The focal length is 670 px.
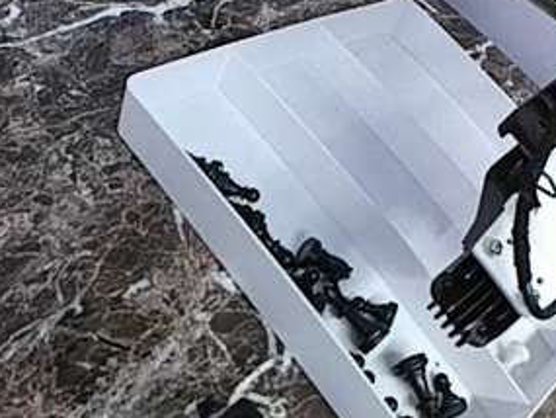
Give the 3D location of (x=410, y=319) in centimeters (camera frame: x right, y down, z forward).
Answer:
(7.4, 5.9, 36.6)

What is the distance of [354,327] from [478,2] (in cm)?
44.6

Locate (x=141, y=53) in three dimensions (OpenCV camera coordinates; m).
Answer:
(-0.083, -0.099, 0.410)

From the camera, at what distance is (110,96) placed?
381mm

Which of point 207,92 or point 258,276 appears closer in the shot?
point 258,276

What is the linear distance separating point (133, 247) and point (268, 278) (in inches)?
2.75

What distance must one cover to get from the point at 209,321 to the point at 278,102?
137 millimetres

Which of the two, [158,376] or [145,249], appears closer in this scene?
[158,376]

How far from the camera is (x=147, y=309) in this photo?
1.021 ft

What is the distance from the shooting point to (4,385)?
26.4 cm

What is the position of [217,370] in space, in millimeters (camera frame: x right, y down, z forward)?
(-28, 75, 307)

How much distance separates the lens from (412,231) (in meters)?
0.40

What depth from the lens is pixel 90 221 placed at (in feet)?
1.07

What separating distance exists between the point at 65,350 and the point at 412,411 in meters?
0.18

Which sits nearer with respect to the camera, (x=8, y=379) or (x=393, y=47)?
(x=8, y=379)

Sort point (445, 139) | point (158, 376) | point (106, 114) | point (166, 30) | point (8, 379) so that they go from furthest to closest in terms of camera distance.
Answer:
point (445, 139)
point (166, 30)
point (106, 114)
point (158, 376)
point (8, 379)

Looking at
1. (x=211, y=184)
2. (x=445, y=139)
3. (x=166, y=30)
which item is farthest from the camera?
(x=445, y=139)

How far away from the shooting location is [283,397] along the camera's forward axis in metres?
0.31

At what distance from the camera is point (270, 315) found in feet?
1.07

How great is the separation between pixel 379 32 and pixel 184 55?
0.17m

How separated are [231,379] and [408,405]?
0.10 meters

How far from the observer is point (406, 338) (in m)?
0.36

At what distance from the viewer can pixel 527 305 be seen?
251mm
